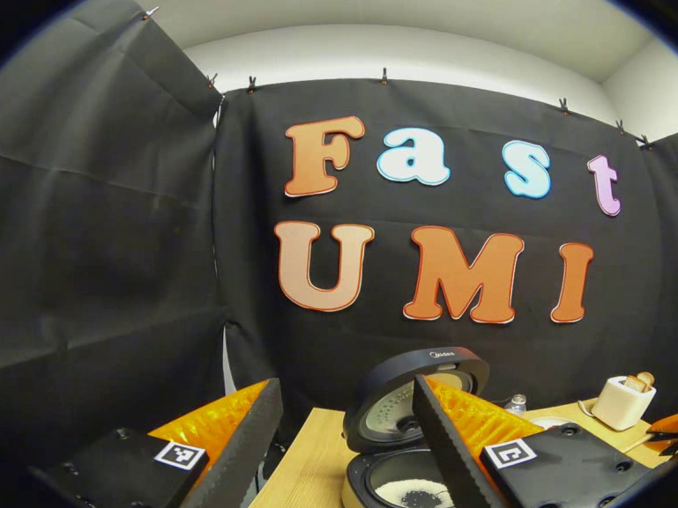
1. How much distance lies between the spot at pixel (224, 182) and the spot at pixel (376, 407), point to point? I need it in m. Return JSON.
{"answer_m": 0.954}
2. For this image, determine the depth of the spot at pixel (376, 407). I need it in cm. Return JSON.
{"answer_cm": 34.7}
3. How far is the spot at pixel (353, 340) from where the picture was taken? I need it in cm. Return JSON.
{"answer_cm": 86.4}
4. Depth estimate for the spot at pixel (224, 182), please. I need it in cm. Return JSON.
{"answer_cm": 95.9}
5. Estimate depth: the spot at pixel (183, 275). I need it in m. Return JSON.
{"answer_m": 0.776}
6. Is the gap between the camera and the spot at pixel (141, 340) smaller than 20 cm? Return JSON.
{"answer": false}
